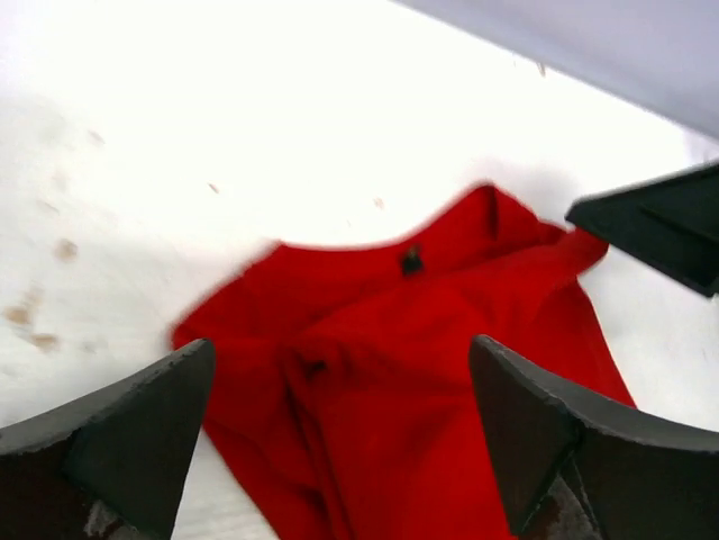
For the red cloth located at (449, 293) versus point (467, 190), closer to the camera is the red cloth located at (449, 293).
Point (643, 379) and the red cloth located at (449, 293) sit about 10 inches from each other.
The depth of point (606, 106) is 17 inches.
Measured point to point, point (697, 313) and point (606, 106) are 9 inches apart.
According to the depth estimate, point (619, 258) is 15 inches from the camera.
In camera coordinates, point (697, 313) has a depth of 17 inches.
